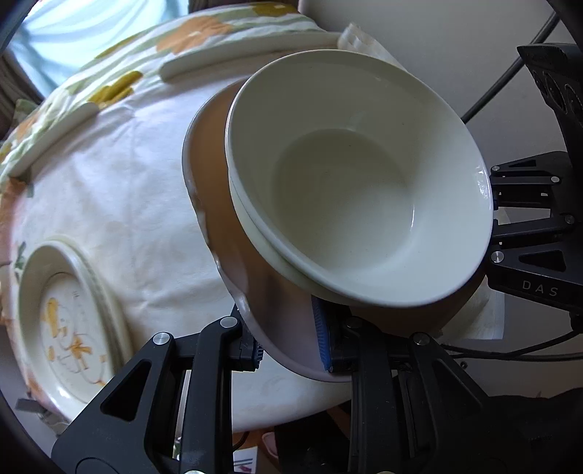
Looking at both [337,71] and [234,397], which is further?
[234,397]

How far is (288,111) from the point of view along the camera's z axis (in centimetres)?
10.8

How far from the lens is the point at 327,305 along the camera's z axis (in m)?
0.087

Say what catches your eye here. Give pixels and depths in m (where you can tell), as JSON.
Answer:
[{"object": "cloth-covered table", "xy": [120, 204], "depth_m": 0.176}, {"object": "patterned plate", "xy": [69, 328]}, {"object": "brown plate", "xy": [226, 226]}]

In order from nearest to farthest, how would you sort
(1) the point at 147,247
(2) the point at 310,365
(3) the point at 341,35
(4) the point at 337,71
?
(2) the point at 310,365, (4) the point at 337,71, (1) the point at 147,247, (3) the point at 341,35

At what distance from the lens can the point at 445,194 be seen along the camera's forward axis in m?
0.099

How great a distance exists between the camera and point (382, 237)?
0.112m

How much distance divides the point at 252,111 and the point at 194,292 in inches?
5.47

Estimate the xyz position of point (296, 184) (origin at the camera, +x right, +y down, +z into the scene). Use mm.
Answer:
(3, -20, 118)

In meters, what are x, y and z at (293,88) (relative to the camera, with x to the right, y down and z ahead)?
(0.001, -0.069, 0.100)

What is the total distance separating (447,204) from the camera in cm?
9.6

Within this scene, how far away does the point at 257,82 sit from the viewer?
0.084 m

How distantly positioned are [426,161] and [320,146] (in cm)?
6.4

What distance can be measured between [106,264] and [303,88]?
0.218 m

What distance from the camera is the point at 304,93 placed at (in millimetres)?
106

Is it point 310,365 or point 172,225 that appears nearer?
point 310,365

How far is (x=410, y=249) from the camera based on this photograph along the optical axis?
0.104m

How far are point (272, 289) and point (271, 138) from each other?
0.073 metres
